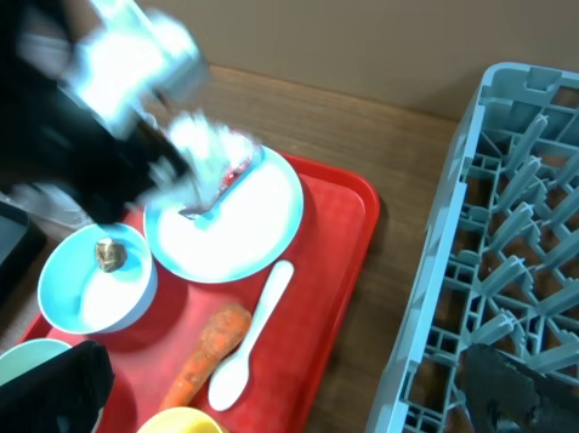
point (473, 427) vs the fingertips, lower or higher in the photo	Lower.
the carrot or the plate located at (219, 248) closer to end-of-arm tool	The carrot.
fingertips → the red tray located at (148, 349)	348 mm.
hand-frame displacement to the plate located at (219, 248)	Left by 74 mm, down by 142 mm and forward by 314 mm.
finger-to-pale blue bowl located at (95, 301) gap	396 mm.
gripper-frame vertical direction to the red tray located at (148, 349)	Down.
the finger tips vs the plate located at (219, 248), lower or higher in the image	Lower.
